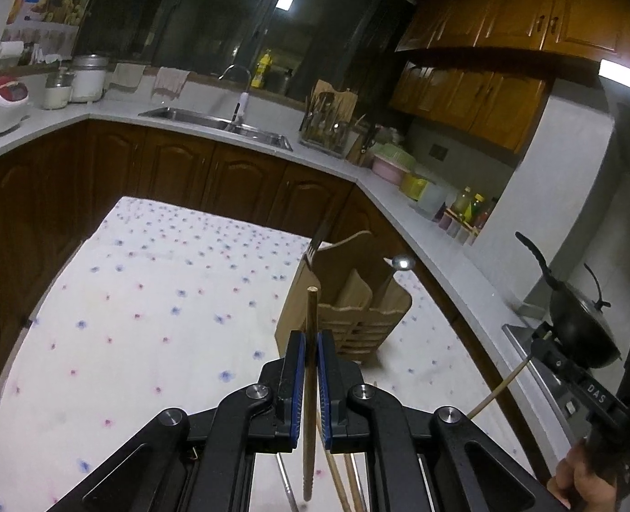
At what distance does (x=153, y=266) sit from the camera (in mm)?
400

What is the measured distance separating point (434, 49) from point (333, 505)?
1.817 meters

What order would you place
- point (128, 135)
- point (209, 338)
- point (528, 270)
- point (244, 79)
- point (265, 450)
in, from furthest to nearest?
1. point (244, 79)
2. point (128, 135)
3. point (528, 270)
4. point (209, 338)
5. point (265, 450)

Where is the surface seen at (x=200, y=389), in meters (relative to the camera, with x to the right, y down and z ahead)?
(-0.130, 0.150, 0.274)

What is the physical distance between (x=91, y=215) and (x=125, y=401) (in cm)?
141.9

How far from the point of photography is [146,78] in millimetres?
1264

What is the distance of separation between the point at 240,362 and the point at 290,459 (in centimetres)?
13.9

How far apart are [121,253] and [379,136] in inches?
71.43

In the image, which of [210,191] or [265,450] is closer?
[265,450]

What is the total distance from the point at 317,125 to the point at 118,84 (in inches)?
52.81

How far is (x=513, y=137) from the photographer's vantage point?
80.4cm

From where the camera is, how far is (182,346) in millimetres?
311

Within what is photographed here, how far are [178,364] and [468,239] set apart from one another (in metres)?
1.131

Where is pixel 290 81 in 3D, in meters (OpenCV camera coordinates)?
(-0.155, -1.145, 1.576)

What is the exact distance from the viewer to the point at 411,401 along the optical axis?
373mm

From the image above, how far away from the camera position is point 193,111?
1466 millimetres

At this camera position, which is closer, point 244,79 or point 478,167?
point 478,167

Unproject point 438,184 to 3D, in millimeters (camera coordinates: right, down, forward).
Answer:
(760, -446, 1573)

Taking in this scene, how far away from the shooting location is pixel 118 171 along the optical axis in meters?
1.090

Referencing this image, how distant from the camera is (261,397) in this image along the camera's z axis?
7.0cm

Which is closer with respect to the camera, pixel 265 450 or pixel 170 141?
pixel 265 450

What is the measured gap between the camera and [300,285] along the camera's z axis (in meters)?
0.335

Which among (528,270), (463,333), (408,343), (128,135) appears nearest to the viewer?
(408,343)
